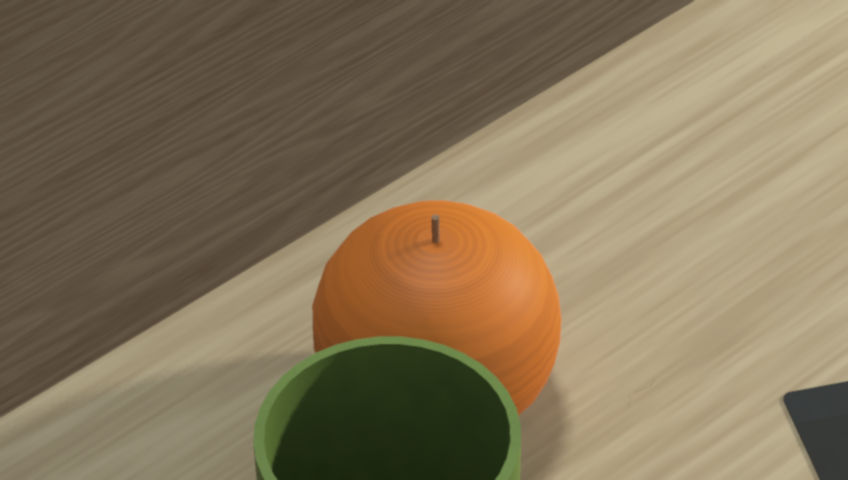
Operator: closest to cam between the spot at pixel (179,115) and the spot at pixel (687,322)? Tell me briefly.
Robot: The spot at pixel (687,322).
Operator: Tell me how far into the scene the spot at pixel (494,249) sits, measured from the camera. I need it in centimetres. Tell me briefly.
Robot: About 77.2 centimeters.
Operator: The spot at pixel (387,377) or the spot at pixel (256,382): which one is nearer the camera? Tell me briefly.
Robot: Pretty sure it's the spot at pixel (387,377).
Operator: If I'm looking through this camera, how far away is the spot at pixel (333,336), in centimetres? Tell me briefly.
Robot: Somewhere near 77.3 centimeters.
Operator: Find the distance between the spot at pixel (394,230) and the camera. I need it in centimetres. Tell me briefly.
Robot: I'd say 77.6 centimeters.
